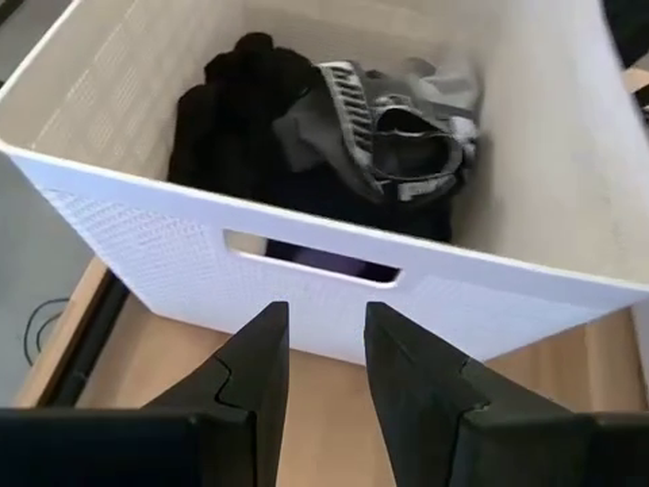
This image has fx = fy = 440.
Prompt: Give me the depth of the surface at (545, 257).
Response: About 28.6 centimeters.

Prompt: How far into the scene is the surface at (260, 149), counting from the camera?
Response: About 34.8 centimeters.

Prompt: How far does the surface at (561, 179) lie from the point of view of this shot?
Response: About 29.1 centimeters.

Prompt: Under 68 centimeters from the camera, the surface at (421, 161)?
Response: Yes.

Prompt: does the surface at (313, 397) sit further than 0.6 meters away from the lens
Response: No.

